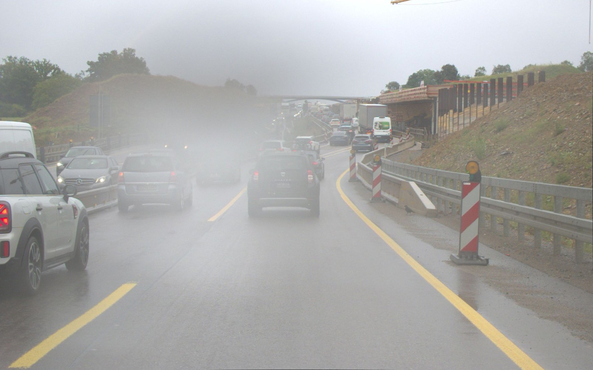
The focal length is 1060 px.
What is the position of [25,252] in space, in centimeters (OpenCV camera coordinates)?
(-272, 71, 1069)

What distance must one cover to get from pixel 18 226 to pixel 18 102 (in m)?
1.24

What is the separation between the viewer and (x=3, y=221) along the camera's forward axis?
10.7 m

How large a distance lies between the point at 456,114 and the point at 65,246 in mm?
6776

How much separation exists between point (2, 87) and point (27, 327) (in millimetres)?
2427

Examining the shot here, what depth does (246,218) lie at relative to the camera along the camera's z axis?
25.6 m

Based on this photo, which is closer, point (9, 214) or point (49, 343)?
point (49, 343)

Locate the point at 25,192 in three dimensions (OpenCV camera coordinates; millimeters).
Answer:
(-2721, 112, 10715)

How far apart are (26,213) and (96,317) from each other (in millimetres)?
1392

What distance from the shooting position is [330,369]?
786cm

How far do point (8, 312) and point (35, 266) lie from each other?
527mm

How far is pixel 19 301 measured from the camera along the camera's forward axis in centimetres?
1071

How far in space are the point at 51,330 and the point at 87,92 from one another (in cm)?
242

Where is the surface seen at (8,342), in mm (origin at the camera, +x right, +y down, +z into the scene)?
(-2863, 1607, 10594)

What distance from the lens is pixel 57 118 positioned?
10779 mm

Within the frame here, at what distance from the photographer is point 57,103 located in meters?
10.8

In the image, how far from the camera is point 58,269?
10.7 metres

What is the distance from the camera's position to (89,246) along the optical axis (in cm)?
1086

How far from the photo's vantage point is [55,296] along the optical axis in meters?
10.7
